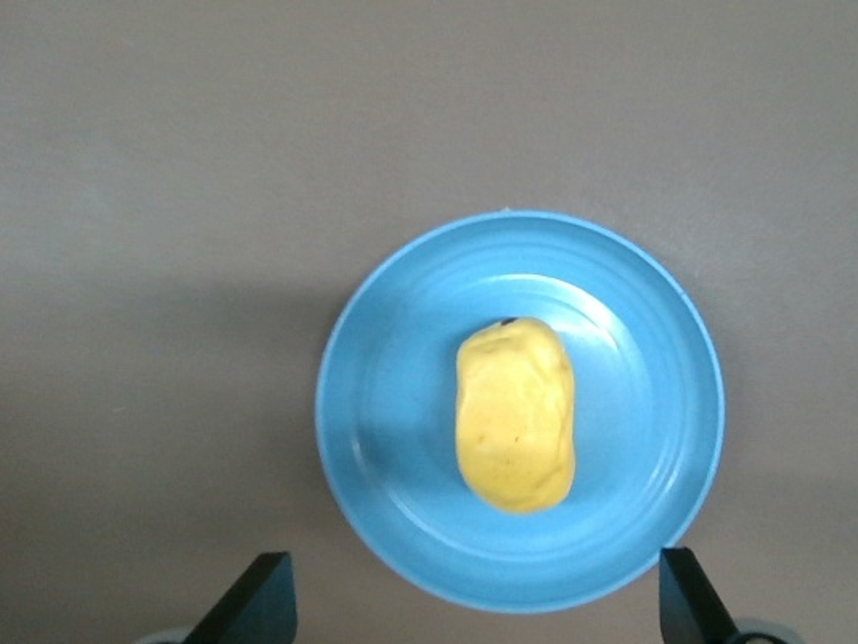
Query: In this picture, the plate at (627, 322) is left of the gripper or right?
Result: right
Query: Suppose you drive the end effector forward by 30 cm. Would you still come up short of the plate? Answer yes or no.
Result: No
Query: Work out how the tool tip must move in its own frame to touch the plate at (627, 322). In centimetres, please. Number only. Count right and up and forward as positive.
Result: 6.7, 4.9, 15.5
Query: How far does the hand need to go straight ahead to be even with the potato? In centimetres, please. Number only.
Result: 11.4
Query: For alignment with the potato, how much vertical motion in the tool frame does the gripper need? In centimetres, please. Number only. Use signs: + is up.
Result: 2.9
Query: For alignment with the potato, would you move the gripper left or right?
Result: right
